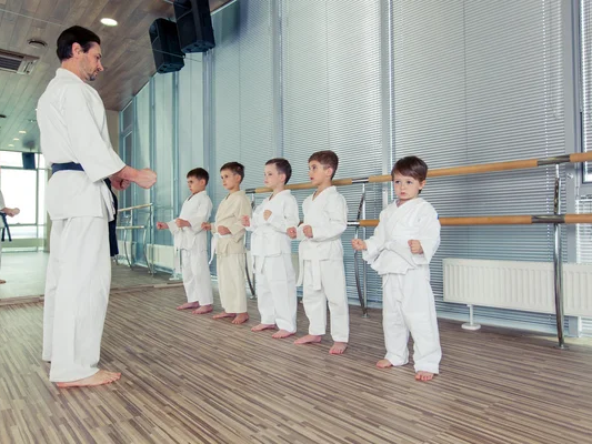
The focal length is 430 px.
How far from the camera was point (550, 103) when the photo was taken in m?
2.61

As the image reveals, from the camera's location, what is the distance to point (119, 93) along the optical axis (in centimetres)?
429

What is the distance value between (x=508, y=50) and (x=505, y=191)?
907mm

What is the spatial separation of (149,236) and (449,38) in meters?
3.60

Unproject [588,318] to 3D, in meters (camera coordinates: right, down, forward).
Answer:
(1.62, 0.53, 2.43)

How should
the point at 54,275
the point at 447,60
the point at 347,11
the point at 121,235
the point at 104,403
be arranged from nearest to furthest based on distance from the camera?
the point at 104,403
the point at 54,275
the point at 447,60
the point at 347,11
the point at 121,235

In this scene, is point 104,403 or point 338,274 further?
point 338,274

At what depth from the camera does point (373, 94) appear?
3.54 m

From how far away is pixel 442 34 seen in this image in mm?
3131

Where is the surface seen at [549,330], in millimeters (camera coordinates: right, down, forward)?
(1507, 645, 2597)

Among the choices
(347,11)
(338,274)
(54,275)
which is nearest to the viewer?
(54,275)

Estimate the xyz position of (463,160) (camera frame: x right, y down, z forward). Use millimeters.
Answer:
(1163, -428, 3010)

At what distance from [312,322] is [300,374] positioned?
58 cm

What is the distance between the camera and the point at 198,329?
2.90 m

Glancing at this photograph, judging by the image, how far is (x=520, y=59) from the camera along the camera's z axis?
2735 millimetres

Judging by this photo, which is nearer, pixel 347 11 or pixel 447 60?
pixel 447 60

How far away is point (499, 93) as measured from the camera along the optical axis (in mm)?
2833

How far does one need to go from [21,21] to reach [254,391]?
3699 mm

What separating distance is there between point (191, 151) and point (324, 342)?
3468 mm

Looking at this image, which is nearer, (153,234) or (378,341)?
(378,341)

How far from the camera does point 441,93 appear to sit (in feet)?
10.3

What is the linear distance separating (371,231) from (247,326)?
134cm

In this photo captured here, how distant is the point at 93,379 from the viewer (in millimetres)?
1855
